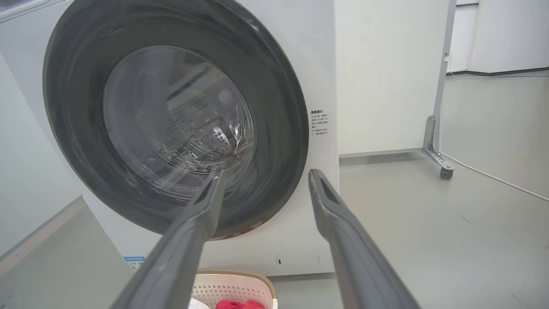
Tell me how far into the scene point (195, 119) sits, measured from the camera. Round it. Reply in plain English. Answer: From the lens, point (195, 119) is about 43 centimetres away.
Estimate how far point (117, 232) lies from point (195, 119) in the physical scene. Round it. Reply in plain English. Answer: The straight-line distance between point (195, 119) and point (117, 232) is 36 centimetres.
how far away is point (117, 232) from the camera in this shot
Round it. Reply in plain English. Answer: Seen from the camera, point (117, 232) lies at a depth of 52 centimetres.
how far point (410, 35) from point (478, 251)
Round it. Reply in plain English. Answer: Going straight from point (410, 35) to point (478, 251) covers 82 centimetres.
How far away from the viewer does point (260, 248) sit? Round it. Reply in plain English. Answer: The photo places point (260, 248) at a depth of 54 centimetres.
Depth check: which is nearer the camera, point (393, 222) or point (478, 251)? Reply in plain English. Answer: Between point (393, 222) and point (478, 251), the one that comes first in depth is point (478, 251).
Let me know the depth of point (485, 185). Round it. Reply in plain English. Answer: In this image, the depth of point (485, 185) is roughly 83 centimetres.
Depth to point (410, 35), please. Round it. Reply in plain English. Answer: In camera coordinates, point (410, 35) has a depth of 83 centimetres.
